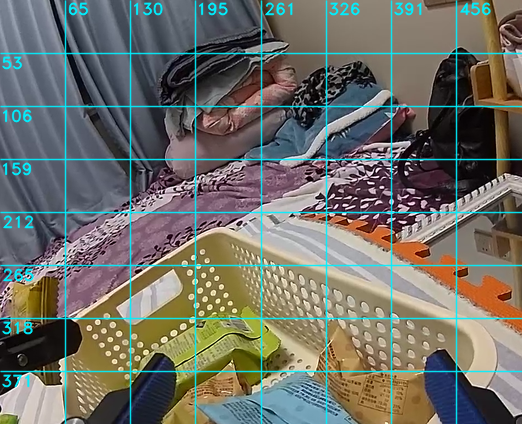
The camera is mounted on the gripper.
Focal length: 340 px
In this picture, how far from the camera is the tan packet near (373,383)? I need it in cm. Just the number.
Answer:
15.9
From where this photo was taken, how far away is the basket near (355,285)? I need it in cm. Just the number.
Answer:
18.0
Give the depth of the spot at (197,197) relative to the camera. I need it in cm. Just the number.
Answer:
118.5
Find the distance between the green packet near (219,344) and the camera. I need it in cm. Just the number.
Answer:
27.0
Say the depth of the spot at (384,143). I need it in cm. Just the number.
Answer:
109.6
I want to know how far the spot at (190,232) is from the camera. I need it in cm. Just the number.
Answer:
92.6
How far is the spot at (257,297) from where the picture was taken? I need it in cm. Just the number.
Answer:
31.6
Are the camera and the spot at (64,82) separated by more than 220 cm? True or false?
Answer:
False
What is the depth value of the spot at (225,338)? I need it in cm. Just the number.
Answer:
27.3
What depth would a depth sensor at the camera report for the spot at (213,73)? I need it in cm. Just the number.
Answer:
124.9
